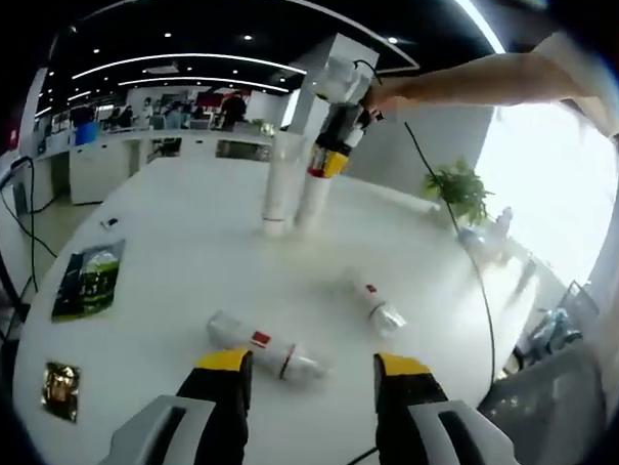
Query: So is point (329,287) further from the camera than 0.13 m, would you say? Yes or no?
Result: Yes
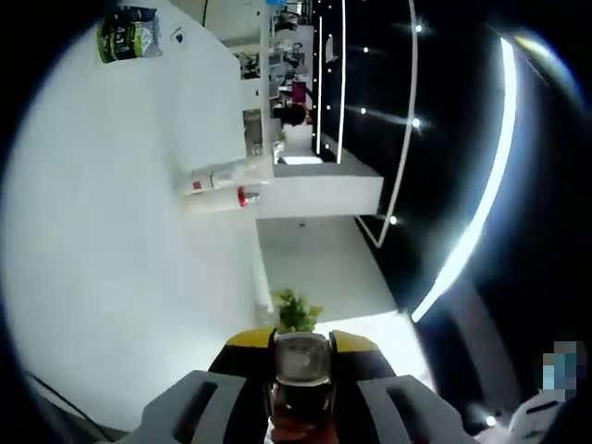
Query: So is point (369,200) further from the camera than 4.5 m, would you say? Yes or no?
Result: No
